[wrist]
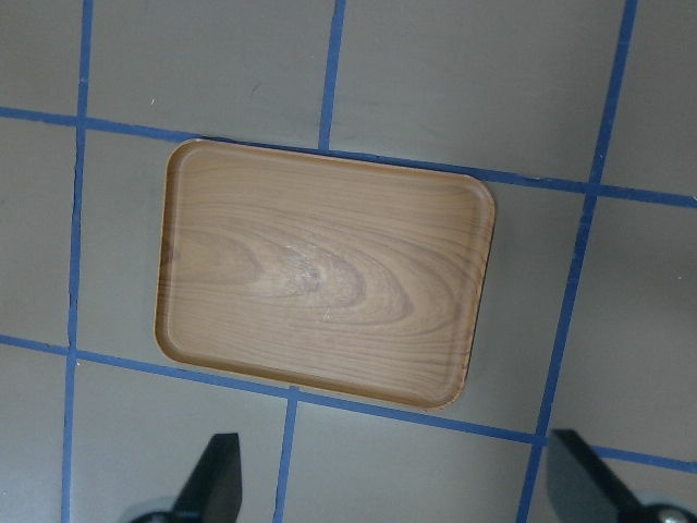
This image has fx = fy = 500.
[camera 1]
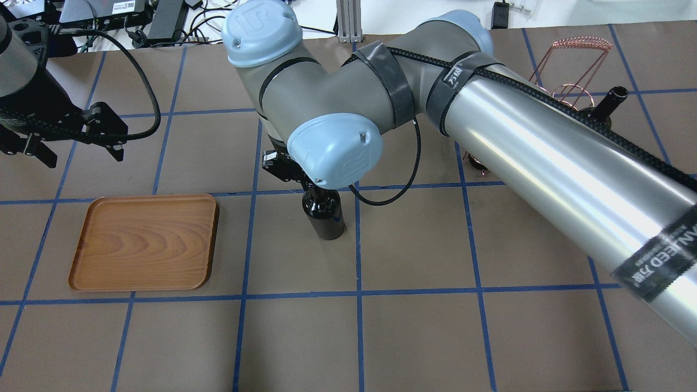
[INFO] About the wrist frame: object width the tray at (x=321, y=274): 315 mm
